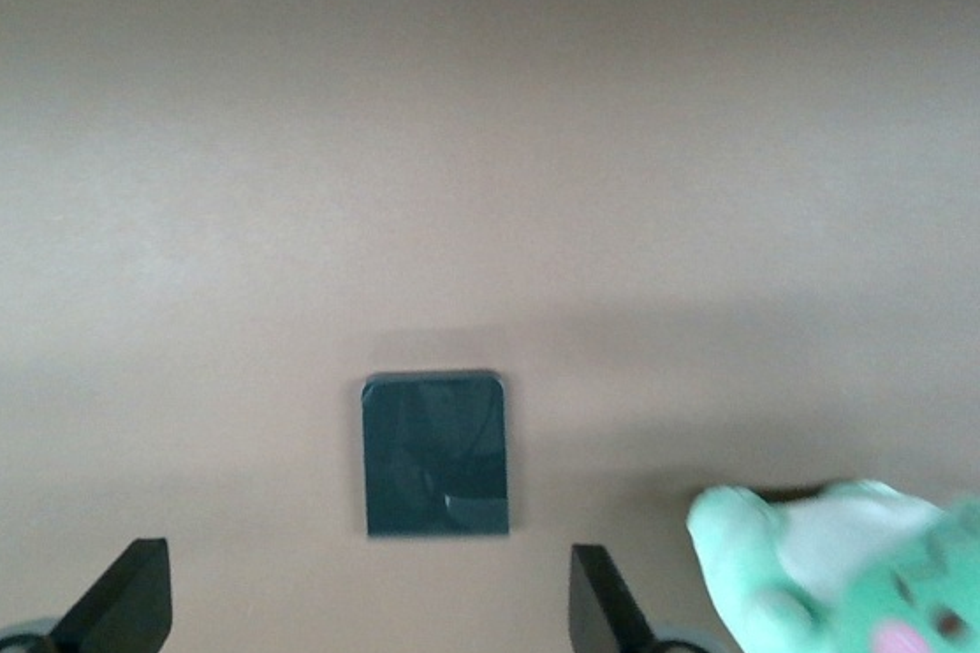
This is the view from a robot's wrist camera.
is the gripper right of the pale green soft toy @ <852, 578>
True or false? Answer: False.
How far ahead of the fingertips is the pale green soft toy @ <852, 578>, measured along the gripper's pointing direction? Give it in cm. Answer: 6.5
